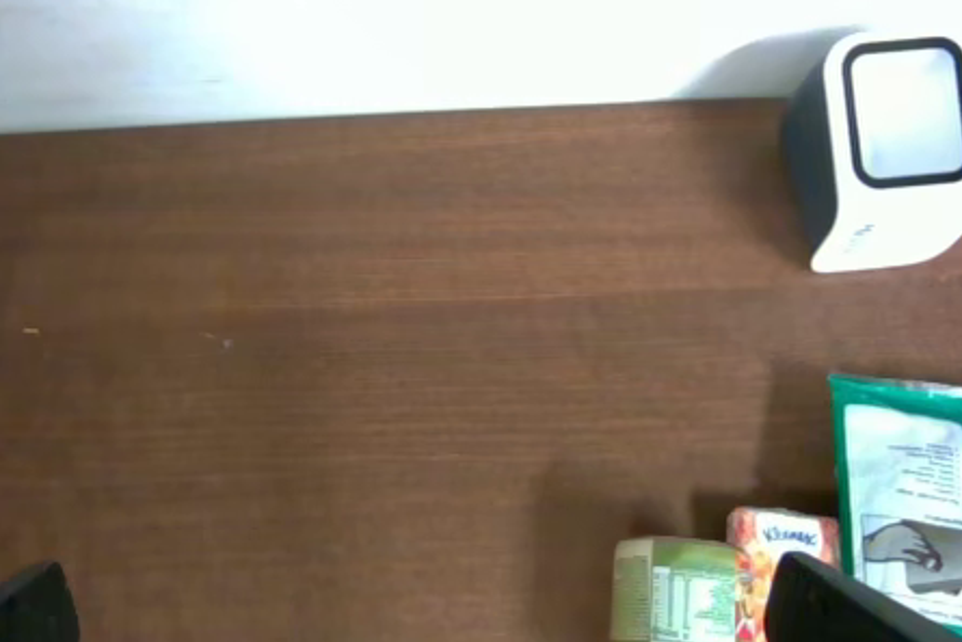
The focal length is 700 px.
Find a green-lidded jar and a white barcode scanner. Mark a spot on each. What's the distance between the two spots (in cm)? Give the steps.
Green-lidded jar: pixel (679, 640), depth ~ 31.8 cm
White barcode scanner: pixel (883, 143), depth ~ 40.0 cm
Difference in the image plane ~ 29.1 cm
Depth difference = 40.0 - 31.8 = 8.2 cm
Distance = sqrt(difference in the image plane**2 + depth difference**2) = sqrt(29.1**2 + 8.2**2) = 30.2 cm
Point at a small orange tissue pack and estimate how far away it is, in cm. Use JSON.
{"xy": [772, 532], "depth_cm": 37.2}
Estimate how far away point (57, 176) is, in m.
0.484
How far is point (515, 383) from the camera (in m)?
0.429
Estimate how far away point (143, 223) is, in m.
0.470
